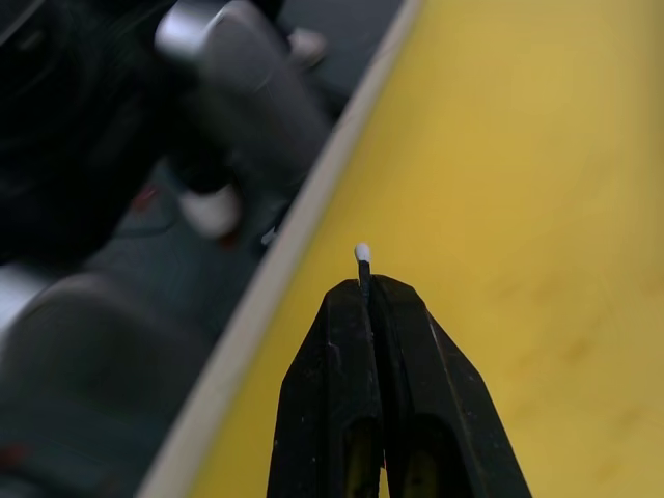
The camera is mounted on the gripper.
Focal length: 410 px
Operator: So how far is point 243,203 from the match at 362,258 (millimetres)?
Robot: 752
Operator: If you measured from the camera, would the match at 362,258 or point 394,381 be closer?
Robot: point 394,381
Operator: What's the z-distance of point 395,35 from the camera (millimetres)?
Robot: 163
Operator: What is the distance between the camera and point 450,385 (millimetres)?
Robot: 63
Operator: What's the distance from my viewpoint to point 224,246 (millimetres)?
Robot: 889
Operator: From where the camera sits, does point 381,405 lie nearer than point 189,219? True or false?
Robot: True
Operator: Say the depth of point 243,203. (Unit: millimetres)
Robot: 830
